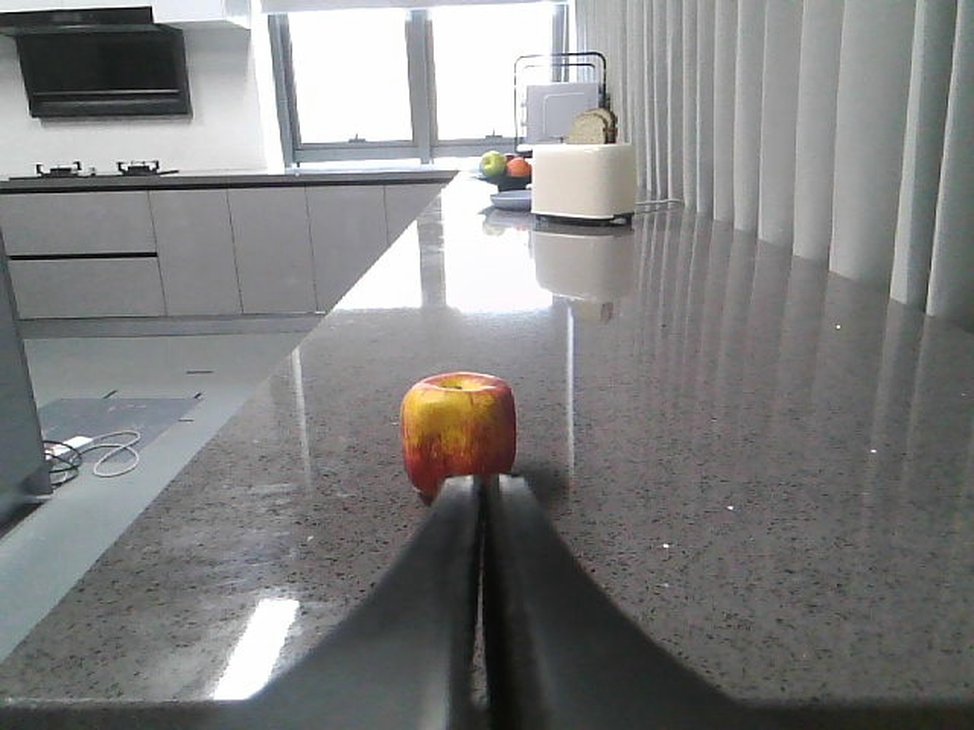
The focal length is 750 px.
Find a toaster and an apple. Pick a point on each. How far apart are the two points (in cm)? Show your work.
Toaster: at (582, 181), depth ≈ 169.9 cm
Apple: at (458, 431), depth ≈ 41.1 cm
Gap across the image ≈ 46.2 cm
Depth gap = 169.9 − 41.1 = 128.8 cm
Straight-line distance = √(gap across the image² + depth gap²) = √(46.2² + 128.8²) = 136.8 cm
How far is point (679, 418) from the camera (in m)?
0.54
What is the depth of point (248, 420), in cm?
56.5
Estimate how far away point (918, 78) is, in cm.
81.5
